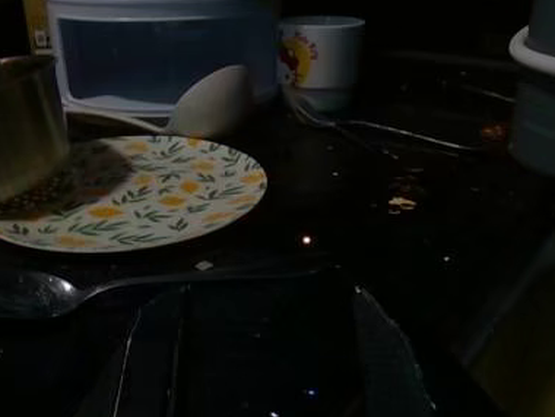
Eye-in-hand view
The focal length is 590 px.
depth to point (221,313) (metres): 0.263
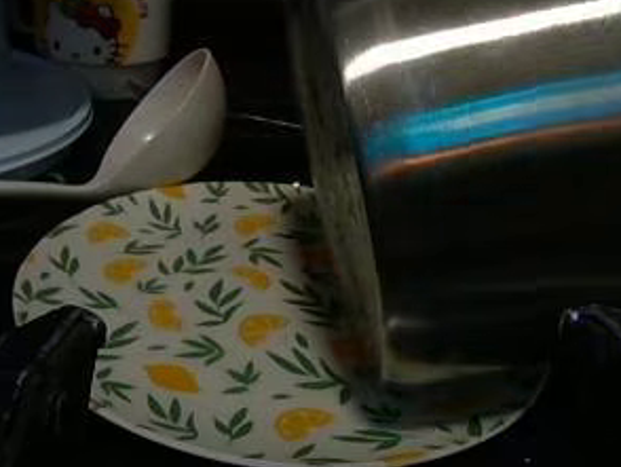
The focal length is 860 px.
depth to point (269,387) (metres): 0.275
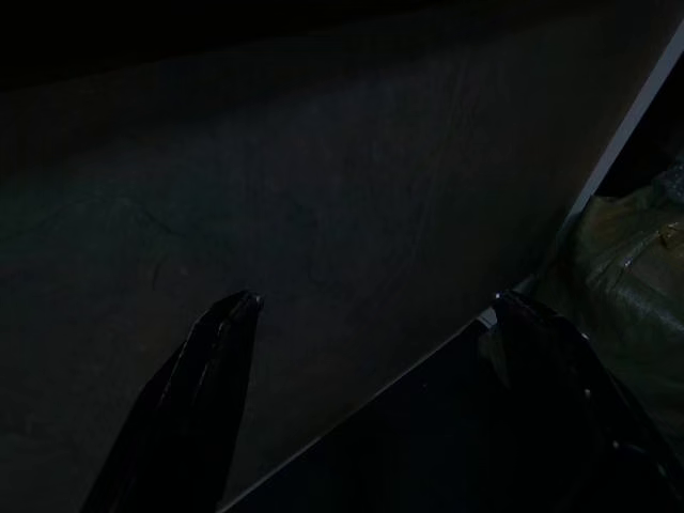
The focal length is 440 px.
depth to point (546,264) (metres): 0.839
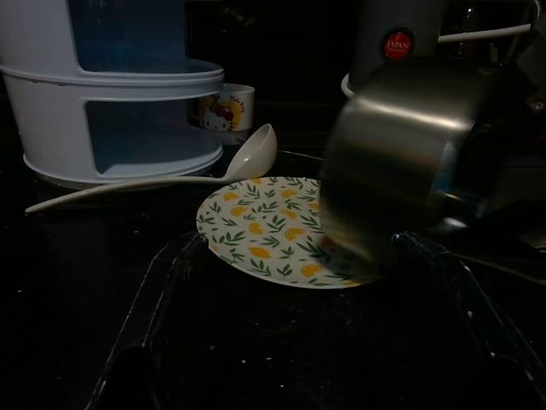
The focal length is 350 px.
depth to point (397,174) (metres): 0.178
